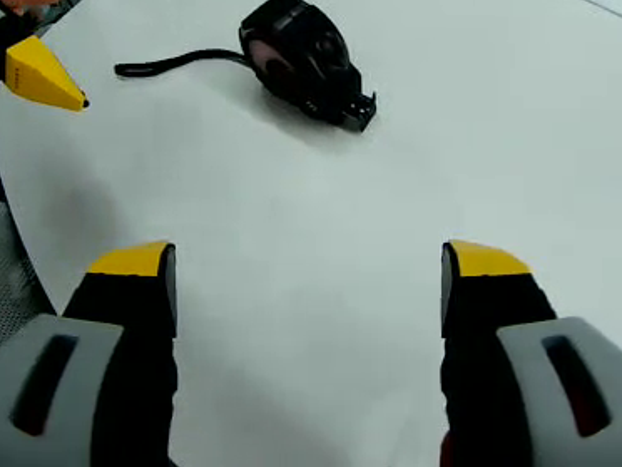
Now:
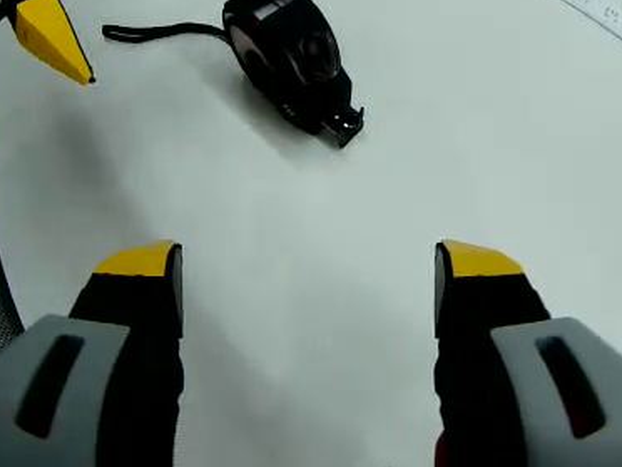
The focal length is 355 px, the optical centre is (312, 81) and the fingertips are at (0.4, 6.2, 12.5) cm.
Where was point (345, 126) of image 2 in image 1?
[361, 112]
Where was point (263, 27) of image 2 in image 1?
[283, 36]
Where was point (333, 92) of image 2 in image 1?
[346, 85]
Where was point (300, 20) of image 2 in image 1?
[313, 25]
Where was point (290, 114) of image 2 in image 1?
[312, 109]
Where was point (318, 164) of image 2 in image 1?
[341, 151]
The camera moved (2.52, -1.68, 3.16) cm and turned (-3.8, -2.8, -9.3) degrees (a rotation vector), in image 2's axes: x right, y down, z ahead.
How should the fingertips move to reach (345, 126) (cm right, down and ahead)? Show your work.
Match in image 1: (361, 112)
Lens distortion: small
Without the rotation = (361, 112) rotated by (3.8, 2.8, 9.3) degrees = (375, 98)
Shift in x = 375 - 345 = 30 px
Pixels from centre = 375 - 312 = 63 px
Depth = (focal length * move right - pixels from centre * move ahead) / shift = (355 * 2.52 - 63 * 3.16) / 30 = (894.6 - 199.08) / 30 = 695.52 / 30 = 23.2 cm
Right of the camera = (x - centre x) * depth / focal length = (345 - 312) * 23.2 / 355 = 2.2 cm
Down from the camera = (y - centre y) * depth / focal length = (126 - 81) * 23.2 / 355 = 2.9 cm
Offset = (right, down, depth) - fingertips = (2.2, 2.9, 23.2) - (0.4, 6.2, 12.5) = (1.8, -3.3, 10.7) cm
Is that point where the fingertips would close? no
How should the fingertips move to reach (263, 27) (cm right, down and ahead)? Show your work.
Match in image 1: (283, 36)
Lens distortion: small
Without the rotation = (283, 36) rotated by (3.8, 2.8, 9.3) degrees = (310, 9)
Shift in x = 310 - 263 = 47 px
Pixels from centre = 310 - 312 = -2 px
Depth = (focal length * move right - pixels from centre * move ahead) / shift = (355 * 2.52 - (-2) * 3.16) / 47 = (894.6 - (-6.32)) / 47 = 900.92 / 47 = 19.2 cm
Right of the camera = (x - centre x) * depth / focal length = (263 - 312) * 19.2 / 355 = -2.7 cm
Down from the camera = (y - centre y) * depth / focal length = (27 - 81) * 19.2 / 355 = -2.9 cm
Offset = (right, down, depth) - fingertips = (-2.7, -2.9, 19.2) - (0.4, 6.2, 12.5) = (-3.1, -9.1, 6.7) cm
Is that point where the fingertips would close? no
